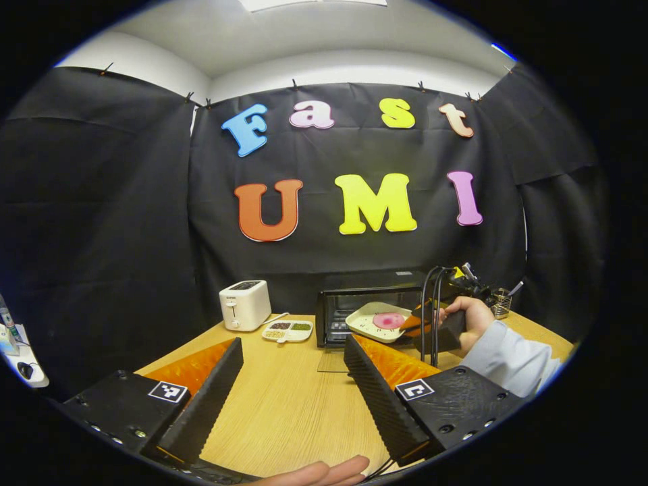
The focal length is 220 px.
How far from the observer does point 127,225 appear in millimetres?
531

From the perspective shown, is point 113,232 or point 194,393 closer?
point 194,393

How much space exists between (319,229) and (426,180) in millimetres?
538

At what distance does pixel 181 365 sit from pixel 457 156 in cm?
121.1

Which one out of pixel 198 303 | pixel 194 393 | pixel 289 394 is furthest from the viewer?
pixel 198 303

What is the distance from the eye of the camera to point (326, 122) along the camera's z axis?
88.6cm

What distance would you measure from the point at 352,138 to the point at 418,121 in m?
0.396

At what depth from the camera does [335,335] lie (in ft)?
1.706

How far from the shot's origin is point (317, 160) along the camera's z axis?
878 millimetres

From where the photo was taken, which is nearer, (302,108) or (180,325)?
(180,325)

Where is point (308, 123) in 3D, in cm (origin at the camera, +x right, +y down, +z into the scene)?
(-5.5, -65.0, 88.9)

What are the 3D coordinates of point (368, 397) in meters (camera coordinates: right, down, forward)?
(0.028, 0.092, 0.085)

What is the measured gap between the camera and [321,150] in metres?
0.878

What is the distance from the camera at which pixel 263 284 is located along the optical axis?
72.6 cm

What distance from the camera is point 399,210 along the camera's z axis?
84.0cm

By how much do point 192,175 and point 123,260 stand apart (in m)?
0.539

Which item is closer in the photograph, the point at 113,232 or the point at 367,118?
the point at 113,232

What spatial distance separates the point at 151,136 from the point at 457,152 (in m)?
1.427

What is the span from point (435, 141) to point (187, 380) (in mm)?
1184

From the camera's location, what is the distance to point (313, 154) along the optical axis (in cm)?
87.9

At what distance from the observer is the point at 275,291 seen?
845 mm

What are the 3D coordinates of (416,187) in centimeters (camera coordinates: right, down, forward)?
(40.8, -27.0, 84.7)

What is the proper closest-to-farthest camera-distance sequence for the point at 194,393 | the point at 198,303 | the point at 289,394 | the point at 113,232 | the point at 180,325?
the point at 194,393, the point at 289,394, the point at 113,232, the point at 180,325, the point at 198,303
